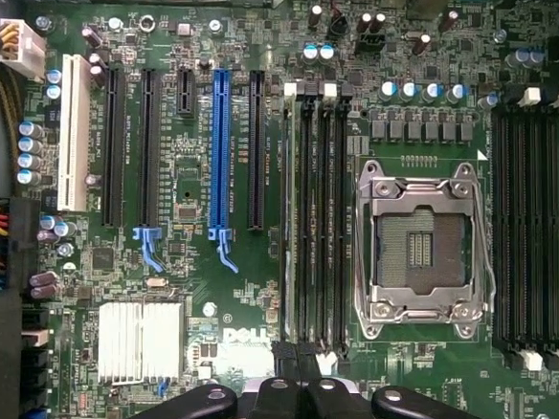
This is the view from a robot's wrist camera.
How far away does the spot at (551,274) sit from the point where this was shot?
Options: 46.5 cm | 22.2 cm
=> 22.2 cm
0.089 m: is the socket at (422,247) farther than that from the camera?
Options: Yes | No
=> Yes
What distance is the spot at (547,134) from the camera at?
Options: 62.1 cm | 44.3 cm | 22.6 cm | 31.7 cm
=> 22.6 cm
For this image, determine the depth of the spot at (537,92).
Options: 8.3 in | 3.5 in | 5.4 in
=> 8.3 in
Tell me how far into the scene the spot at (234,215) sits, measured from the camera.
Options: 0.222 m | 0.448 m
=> 0.222 m
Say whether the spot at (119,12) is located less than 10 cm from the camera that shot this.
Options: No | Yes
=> No
